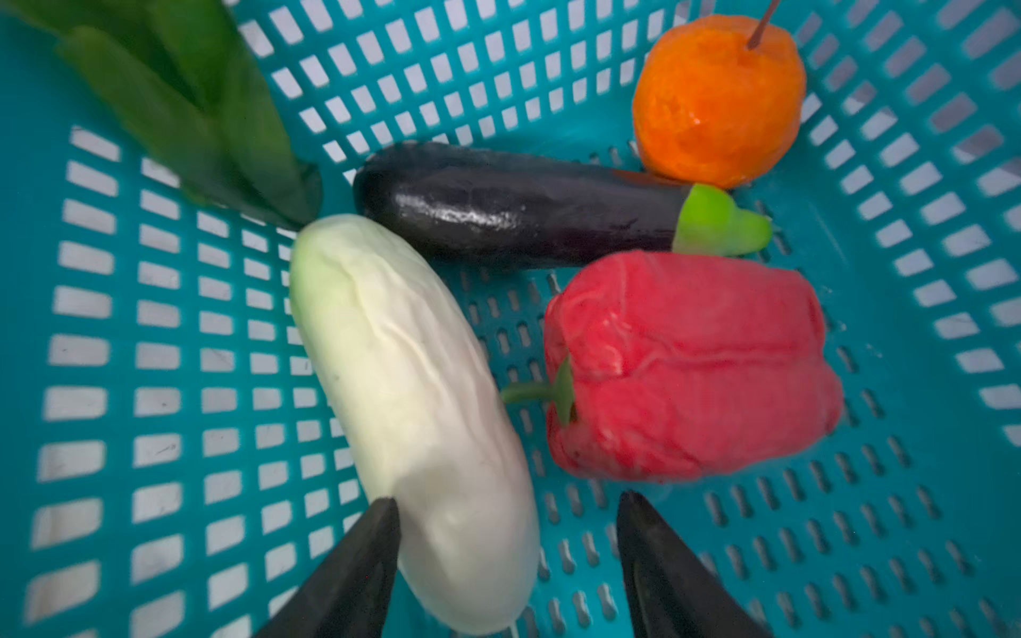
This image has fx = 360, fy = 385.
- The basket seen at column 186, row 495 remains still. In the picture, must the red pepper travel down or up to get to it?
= down
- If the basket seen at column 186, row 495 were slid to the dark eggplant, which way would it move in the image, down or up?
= up
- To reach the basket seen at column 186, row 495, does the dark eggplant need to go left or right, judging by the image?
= left
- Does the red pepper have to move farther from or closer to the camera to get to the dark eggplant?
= farther
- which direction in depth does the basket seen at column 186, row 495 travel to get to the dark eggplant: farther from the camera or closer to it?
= farther
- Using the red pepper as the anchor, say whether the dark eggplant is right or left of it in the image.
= left
